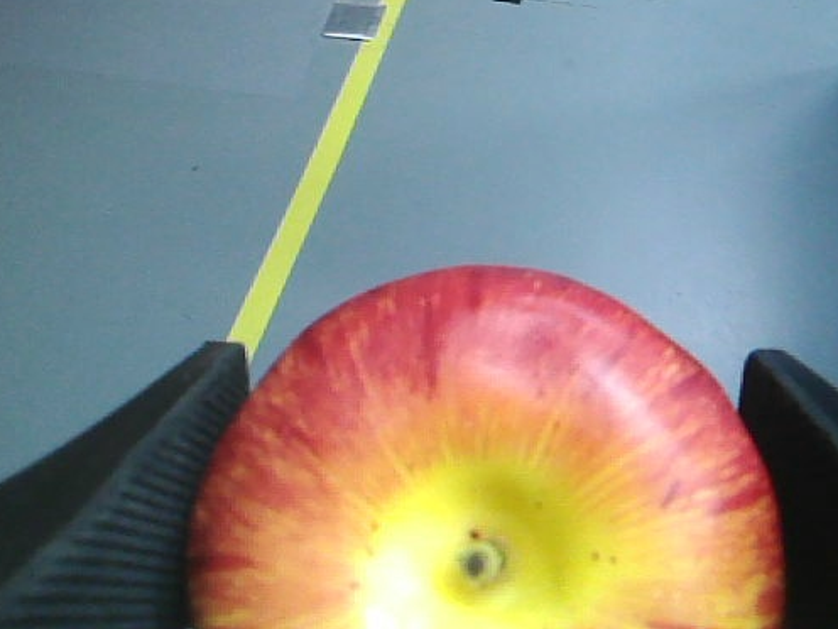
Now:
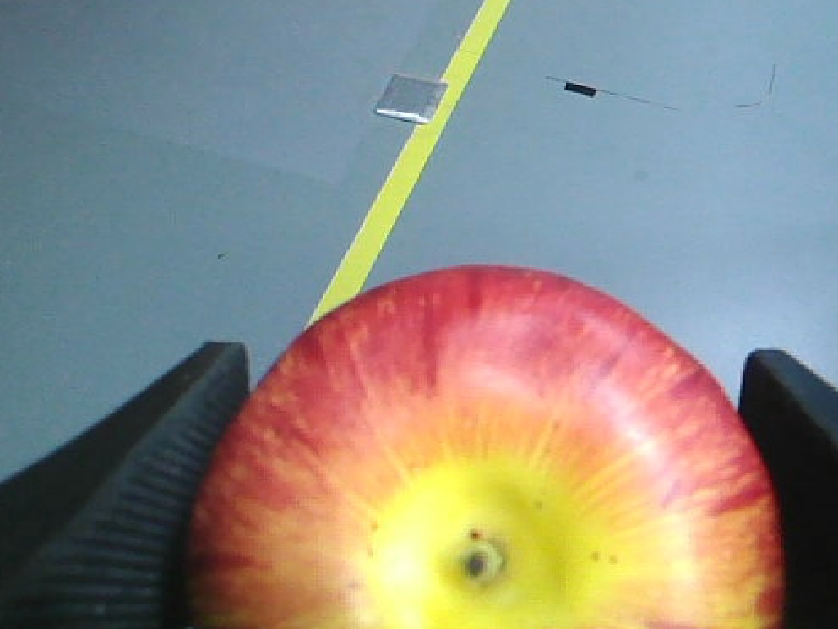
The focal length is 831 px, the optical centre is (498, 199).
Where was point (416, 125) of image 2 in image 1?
[362, 43]
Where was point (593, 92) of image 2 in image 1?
[519, 0]
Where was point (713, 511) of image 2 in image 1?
moved
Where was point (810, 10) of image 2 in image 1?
out of view
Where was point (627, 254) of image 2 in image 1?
[564, 128]
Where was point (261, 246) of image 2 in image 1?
[231, 157]
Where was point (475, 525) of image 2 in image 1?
moved
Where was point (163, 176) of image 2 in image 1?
[127, 109]
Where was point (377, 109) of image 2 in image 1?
[323, 33]
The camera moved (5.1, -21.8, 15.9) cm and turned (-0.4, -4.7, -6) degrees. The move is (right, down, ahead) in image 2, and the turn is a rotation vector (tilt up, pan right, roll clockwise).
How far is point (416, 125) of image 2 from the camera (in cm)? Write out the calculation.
Same point in image 1: (362, 43)
Lens distortion: small
With the camera's turn undone = (362, 43) rotated by (0.4, 4.7, 6) degrees = (448, 29)
Parallax in y = 29 − 125 = -96 px
Pixels from centre = 29 − 199 = -170 px
Depth = (focal length × move down − pixels from centre × move ahead) / parallax = (831 × (-21.8) − (-170) × 15.9) / (-96) = (-18115.8 − (-2703)) / (-96) = -15412.8 / (-96) = 160.5 cm
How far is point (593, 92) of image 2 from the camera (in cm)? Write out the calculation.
Same point in image 1: (519, 0)
Lens distortion: small
With the camera's turn undone = (519, 0) rotated by (0.4, 4.7, 6) degrees = (609, -1)
Parallax in y = -1 − 92 = -93 px
Pixels from centre = -1 − 199 = -200 px
Depth = (focal length × move down − pixels from centre × move ahead) / parallax = (831 × (-21.8) − (-200) × 15.9) / (-93) = (-18115.8 − (-3180)) / (-93) = -14935.8 / (-93) = 160.6 cm
